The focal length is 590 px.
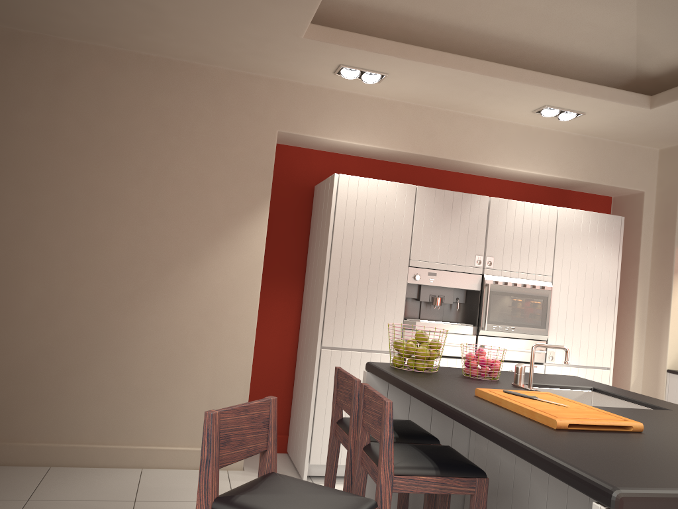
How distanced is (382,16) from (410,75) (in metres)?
0.46

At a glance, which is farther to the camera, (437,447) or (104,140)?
(104,140)

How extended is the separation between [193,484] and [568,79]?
153 inches

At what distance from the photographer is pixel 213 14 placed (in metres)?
3.57

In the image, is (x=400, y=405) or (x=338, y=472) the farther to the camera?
(x=338, y=472)

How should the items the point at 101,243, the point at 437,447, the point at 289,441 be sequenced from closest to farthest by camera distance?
1. the point at 437,447
2. the point at 101,243
3. the point at 289,441

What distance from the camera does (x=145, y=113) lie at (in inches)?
170

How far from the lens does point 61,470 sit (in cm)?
401

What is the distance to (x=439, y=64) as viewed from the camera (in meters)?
4.01

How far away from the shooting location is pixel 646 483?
1.51 m

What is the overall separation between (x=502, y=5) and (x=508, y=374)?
237 centimetres

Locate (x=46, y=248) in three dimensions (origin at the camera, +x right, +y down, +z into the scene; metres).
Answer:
(-2.06, -0.02, 4.12)

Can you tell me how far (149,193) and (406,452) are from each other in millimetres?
2787

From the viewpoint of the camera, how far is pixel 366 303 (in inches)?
173

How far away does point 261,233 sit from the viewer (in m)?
4.51

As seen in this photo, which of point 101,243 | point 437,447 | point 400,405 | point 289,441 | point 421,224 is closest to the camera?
point 437,447

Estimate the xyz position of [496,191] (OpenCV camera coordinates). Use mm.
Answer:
(1474, -560, 5505)

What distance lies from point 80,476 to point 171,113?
2612mm

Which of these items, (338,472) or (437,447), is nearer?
(437,447)

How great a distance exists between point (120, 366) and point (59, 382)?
0.41 meters

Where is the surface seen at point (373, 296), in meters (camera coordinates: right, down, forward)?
(0.26, 0.34, 4.41)

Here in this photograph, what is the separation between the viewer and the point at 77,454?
4113 mm

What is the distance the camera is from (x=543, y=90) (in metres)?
4.27
